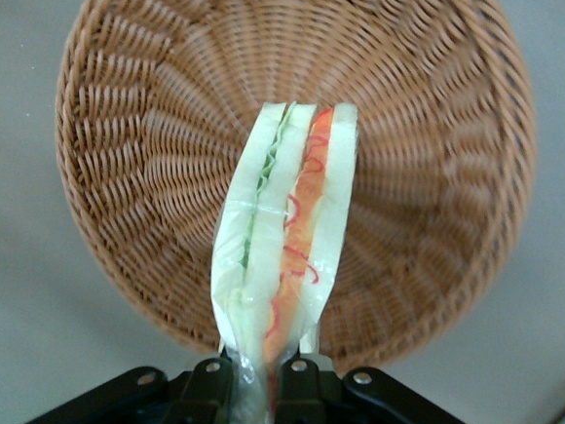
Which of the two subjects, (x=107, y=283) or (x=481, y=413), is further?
(x=107, y=283)

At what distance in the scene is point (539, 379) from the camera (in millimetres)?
280

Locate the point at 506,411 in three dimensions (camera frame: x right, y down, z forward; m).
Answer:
(0.179, 0.160, 0.293)

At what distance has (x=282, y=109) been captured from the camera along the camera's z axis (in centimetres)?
18.4

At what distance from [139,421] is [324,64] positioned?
8.49 inches

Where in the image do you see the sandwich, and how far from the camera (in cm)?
(284, 238), 13.7 cm

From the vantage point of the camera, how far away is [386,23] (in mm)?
229

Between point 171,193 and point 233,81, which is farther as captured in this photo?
point 171,193

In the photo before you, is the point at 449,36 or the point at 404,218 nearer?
the point at 449,36

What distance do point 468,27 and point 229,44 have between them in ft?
0.477

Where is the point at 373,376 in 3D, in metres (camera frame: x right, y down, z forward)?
(0.026, 0.048, 0.107)

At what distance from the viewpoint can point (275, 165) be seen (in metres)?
0.159

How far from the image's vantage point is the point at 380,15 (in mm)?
227

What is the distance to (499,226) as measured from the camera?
0.663 feet

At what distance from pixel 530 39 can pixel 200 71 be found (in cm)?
21.0

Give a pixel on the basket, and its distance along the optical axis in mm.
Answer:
(146,152), 292 mm

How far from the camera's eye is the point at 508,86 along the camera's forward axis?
183 mm

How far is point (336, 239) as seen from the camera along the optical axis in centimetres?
13.5

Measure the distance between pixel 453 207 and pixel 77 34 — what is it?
0.831 ft
